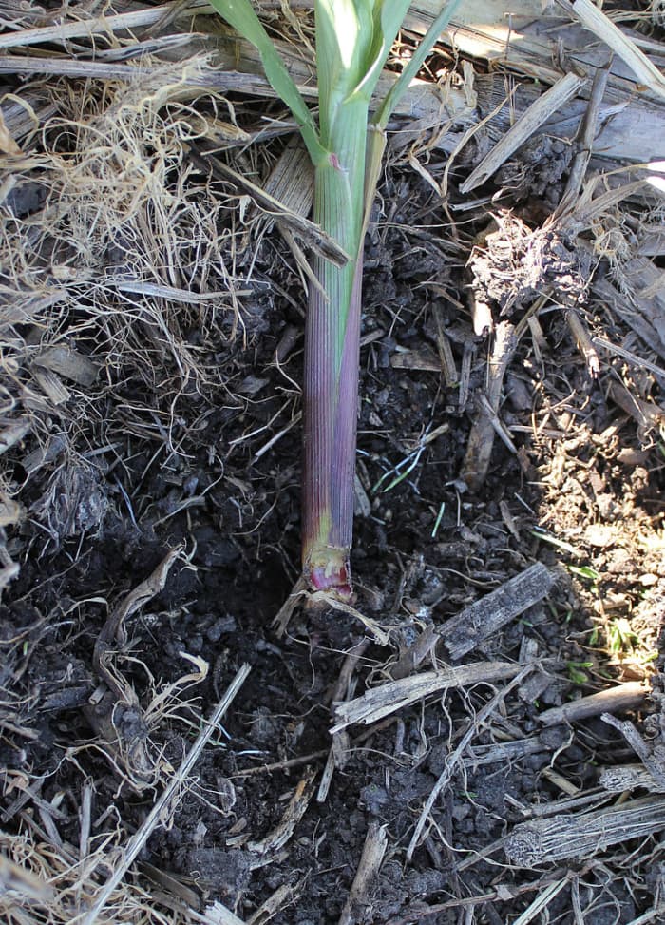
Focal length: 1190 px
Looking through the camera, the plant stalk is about 18.9 inches away.
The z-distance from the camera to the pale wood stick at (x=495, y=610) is 19.4 inches.
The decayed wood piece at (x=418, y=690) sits 18.5 inches from the camera.
